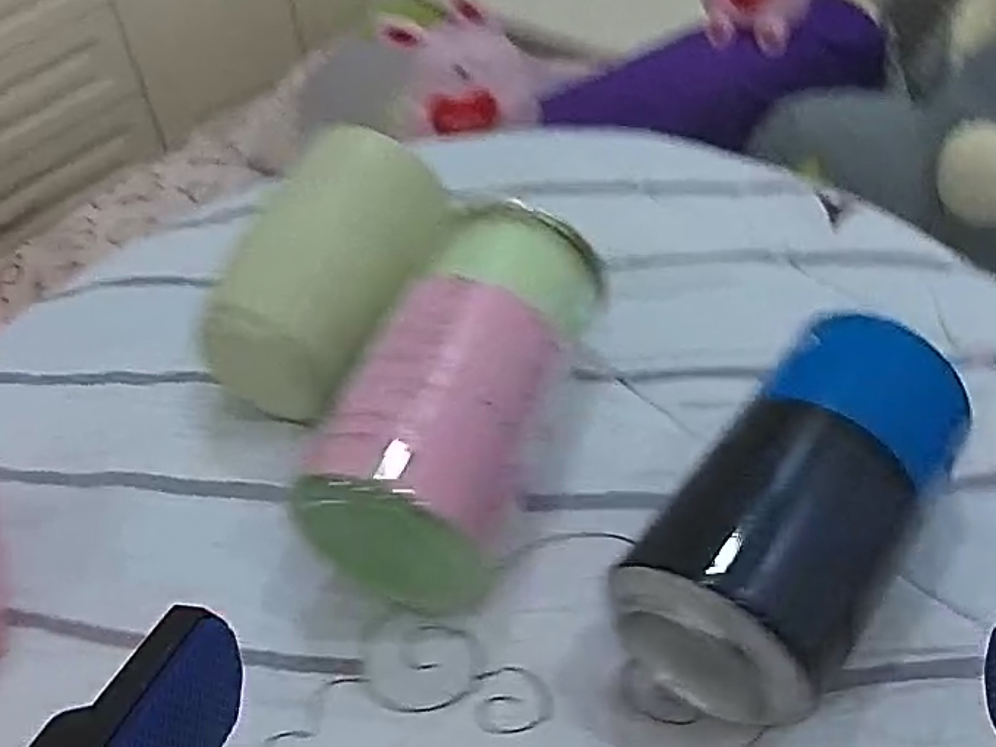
**Question:** Estimate the blue-and-black glossy cylindrical cup's real width, not how big it looks in the image. (in millimeters)
**Answer:** 59 millimeters

**Question:** What's the camera's distance to the blue-and-black glossy cylindrical cup, in millimeters?
**Answer:** 202 millimeters

